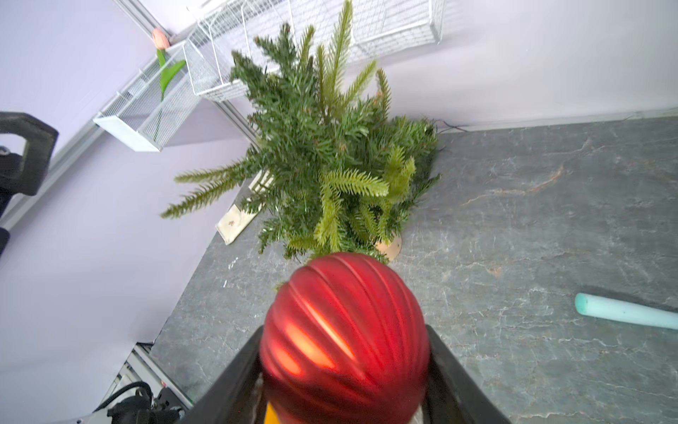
the spot at pixel <500, 370> depth (from camera) (inches) = 13.1
true distance the spot at pixel <371, 292> to the spot at pixel <280, 114> (inches) = 8.7
distance from camera to the spot at pixel <280, 114> (inches) = 9.7
how much farther the spot at pixel <126, 375> is than the spot at pixel <314, 105> (inches) = 16.2
how much farther the spot at pixel <471, 153> is than the spot at pixel <296, 119> (inches) = 10.6
the spot at pixel <371, 292> camera distance (inches) = 2.9
direct distance the spot at pixel <471, 153>–the spot at pixel <126, 375> (inches) = 40.6
